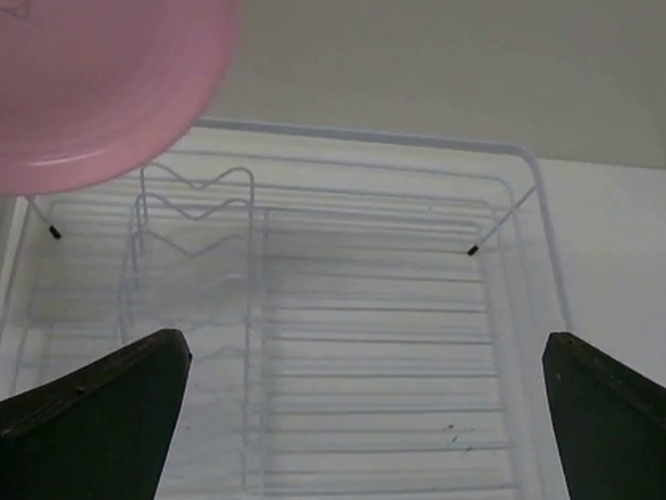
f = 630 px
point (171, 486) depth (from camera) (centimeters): 44.6
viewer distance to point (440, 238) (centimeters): 58.2
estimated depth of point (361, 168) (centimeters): 60.8
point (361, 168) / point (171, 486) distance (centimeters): 32.6
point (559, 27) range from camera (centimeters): 49.9
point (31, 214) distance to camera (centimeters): 53.2
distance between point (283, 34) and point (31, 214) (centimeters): 25.2
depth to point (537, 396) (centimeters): 51.6
